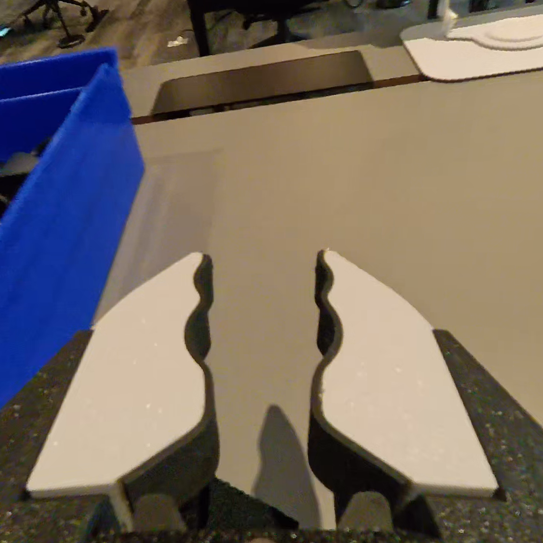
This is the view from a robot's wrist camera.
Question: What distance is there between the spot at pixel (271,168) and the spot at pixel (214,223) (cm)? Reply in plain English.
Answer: That's roughly 8.1 cm.

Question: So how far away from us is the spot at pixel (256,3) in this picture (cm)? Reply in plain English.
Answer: 171.7 cm from the camera.

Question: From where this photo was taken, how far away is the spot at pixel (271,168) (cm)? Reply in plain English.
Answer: The spot at pixel (271,168) sits about 36.6 cm away.

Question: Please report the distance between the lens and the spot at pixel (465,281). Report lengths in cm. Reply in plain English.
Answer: Close to 25.1 cm.

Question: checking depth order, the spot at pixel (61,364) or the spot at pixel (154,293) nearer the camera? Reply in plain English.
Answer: Closer: the spot at pixel (61,364)

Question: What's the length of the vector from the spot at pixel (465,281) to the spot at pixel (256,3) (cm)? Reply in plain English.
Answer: 184.0 cm

